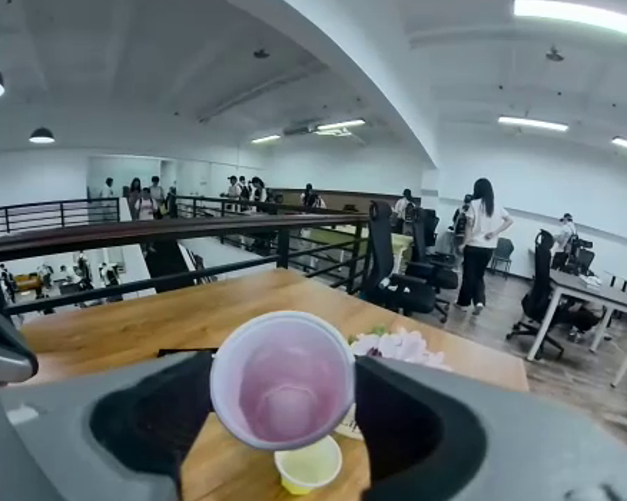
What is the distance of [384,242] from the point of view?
1.83 metres

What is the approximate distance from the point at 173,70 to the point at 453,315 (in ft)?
19.37

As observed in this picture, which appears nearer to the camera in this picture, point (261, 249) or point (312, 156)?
point (261, 249)

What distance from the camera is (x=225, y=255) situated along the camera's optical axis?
3.72 metres

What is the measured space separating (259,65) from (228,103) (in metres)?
1.58

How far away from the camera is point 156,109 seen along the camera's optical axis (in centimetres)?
383.9

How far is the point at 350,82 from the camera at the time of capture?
1.62 meters

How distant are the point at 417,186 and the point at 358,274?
3.75 m

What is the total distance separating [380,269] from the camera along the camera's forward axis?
176.1 centimetres

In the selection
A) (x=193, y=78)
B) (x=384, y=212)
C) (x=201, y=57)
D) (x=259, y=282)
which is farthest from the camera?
(x=193, y=78)

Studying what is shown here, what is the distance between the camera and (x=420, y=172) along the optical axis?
15.958ft

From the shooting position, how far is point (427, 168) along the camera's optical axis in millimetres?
4755

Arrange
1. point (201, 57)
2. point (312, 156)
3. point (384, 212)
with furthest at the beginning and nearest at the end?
1. point (312, 156)
2. point (201, 57)
3. point (384, 212)

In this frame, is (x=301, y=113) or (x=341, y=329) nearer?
(x=341, y=329)

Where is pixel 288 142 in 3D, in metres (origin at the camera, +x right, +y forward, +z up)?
(-0.685, 6.072, 3.258)

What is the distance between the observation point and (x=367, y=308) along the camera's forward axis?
2.443 feet

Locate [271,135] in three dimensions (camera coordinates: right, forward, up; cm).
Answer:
(-114.5, 573.1, 335.3)

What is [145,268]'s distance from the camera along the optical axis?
2748mm

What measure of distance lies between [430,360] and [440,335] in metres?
0.46

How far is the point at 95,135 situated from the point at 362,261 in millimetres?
5860

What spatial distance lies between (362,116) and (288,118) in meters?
1.95

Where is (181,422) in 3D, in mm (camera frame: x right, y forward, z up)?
(-46, 57, -64)
